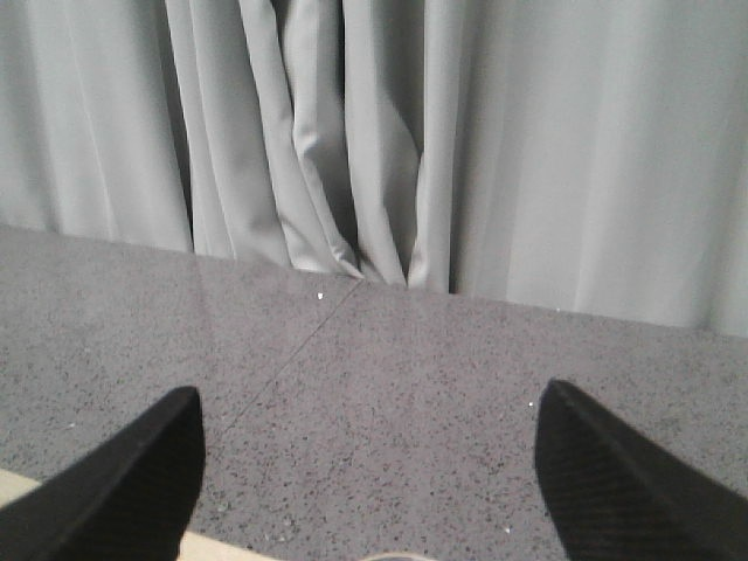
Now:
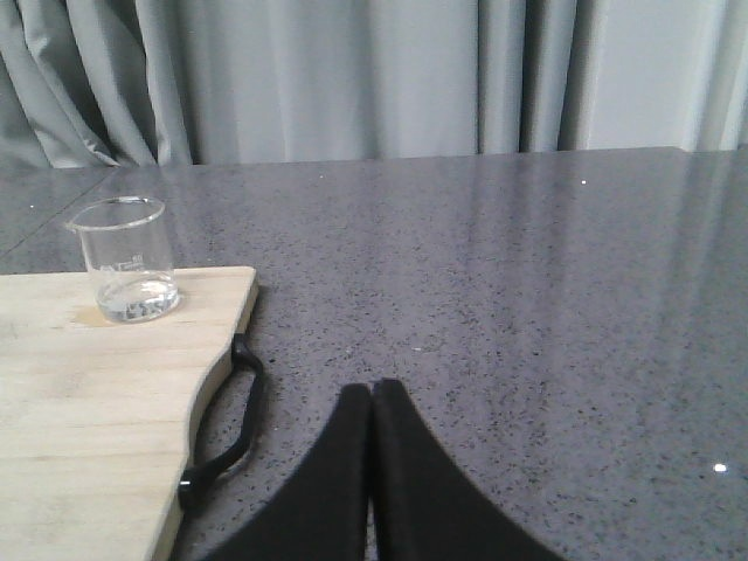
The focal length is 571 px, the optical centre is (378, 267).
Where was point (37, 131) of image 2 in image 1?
[285, 226]
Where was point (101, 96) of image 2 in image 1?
[361, 203]
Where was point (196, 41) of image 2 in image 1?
[485, 146]
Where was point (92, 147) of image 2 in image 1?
[339, 255]
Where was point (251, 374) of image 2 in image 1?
out of view
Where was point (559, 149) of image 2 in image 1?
out of view
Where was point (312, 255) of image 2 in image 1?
out of view
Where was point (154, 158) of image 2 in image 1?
[405, 276]
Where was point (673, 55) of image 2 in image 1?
out of view
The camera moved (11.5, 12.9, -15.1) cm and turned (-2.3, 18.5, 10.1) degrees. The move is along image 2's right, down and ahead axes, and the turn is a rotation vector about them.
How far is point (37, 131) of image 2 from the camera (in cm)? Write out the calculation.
Same point in image 1: (285, 226)
Lens distortion: small
With the camera's turn undone = (285, 226) rotated by (2.3, -18.5, -10.1) degrees = (69, 233)
Shift in y = 233 − 131 = 102 px
Pixels from centre = 233 − 267 = -34 px
Depth = (focal length × move down − pixels from centre × move ahead) ÷ shift = (571 × 12.9 − (-34) × (-15.1)) ÷ 102 = (7365.9 − 513.4) ÷ 102 = 6852.5 ÷ 102 = 67.2 cm
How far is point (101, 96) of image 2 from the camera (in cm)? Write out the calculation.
Same point in image 1: (361, 203)
Lens distortion: small
With the camera's turn undone = (361, 203) rotated by (2.3, -18.5, -10.1) degrees = (154, 196)
Shift in y = 196 − 96 = 100 px
Pixels from centre = 196 − 267 = -71 px
Depth = (focal length × move down − pixels from centre × move ahead) ÷ shift = (571 × 12.9 − (-71) × (-15.1)) ÷ 100 = (7365.9 − 1072.1) ÷ 100 = 6293.8 ÷ 100 = 62.9 cm
